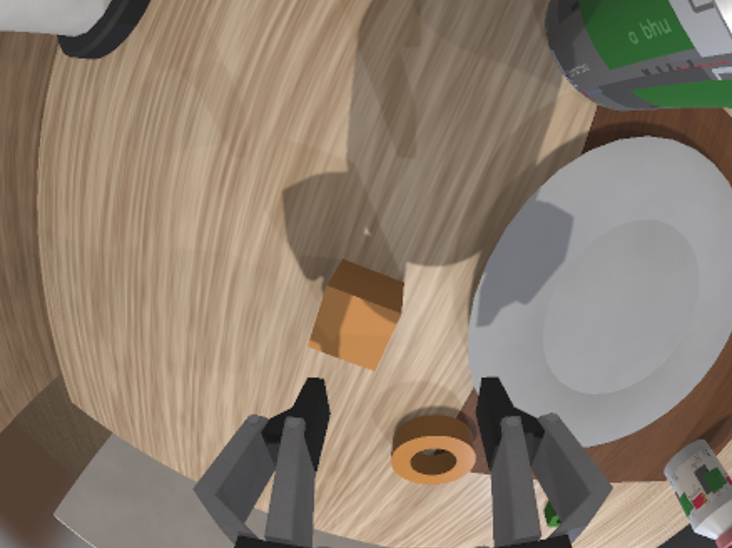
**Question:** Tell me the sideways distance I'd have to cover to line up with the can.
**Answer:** The arm's lateral step to align the jaws with the can is 7.9 centimeters to the right.

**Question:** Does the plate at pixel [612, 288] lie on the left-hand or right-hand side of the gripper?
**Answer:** For alignment with the plate, the direction of travel is right.

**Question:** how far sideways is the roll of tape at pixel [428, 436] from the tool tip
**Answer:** The arm's lateral step to align the jaws with the roll of tape is 1.7 centimeters to the right.

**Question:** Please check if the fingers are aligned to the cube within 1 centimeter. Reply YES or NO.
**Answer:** NO

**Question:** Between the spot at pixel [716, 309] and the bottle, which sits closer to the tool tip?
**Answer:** The hand is nearer to either the spot at pixel [716, 309] or the bottle, and that one is the spot at pixel [716, 309].

